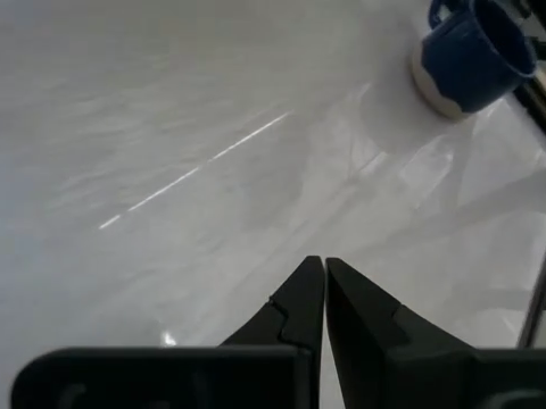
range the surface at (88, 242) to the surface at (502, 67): 15.5 inches
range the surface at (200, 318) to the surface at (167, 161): 4.0 inches
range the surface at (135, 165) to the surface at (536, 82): 23.8 inches
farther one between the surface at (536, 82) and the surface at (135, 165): the surface at (536, 82)
